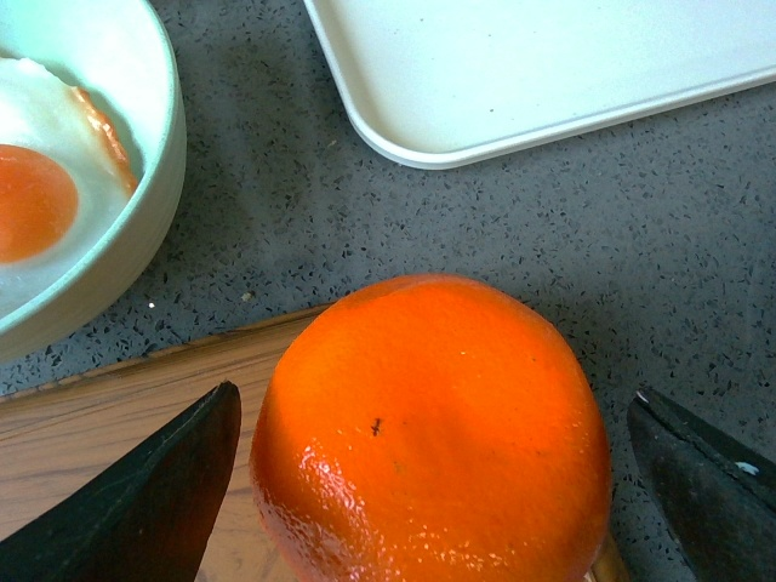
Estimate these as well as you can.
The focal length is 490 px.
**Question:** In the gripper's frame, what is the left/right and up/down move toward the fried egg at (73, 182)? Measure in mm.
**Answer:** The gripper should go 105 mm to the left and 27 mm up.

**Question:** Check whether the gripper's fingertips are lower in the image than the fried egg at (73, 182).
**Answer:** Yes.

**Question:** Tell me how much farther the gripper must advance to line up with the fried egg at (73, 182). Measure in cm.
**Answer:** Around 6.8 cm to go.

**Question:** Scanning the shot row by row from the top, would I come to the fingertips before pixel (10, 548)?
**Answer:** Yes.

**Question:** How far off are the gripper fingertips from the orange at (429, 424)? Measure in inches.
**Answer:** Close to 0.9 in.

